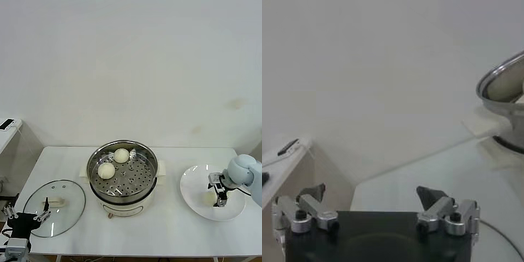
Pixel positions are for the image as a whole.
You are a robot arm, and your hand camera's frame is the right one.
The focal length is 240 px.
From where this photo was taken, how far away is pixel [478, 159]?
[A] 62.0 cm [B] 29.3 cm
[A]
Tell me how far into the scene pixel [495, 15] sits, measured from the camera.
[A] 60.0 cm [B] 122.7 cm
[A]
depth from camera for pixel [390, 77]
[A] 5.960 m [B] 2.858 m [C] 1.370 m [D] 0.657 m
[D]
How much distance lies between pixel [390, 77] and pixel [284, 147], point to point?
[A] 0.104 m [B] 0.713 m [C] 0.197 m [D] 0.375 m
[D]
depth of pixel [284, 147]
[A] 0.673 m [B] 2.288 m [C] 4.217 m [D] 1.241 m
[A]
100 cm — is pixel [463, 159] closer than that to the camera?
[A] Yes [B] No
[A]
